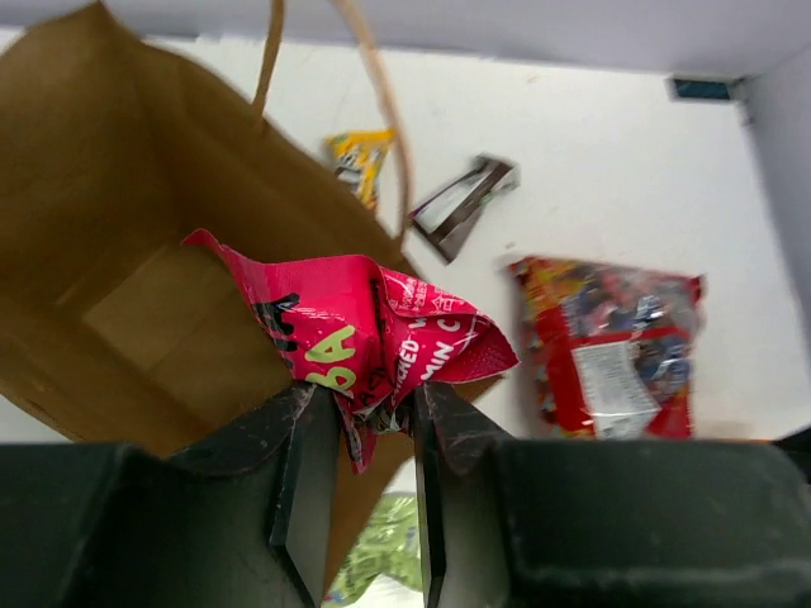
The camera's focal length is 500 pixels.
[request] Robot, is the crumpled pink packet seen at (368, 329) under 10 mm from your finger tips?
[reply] No
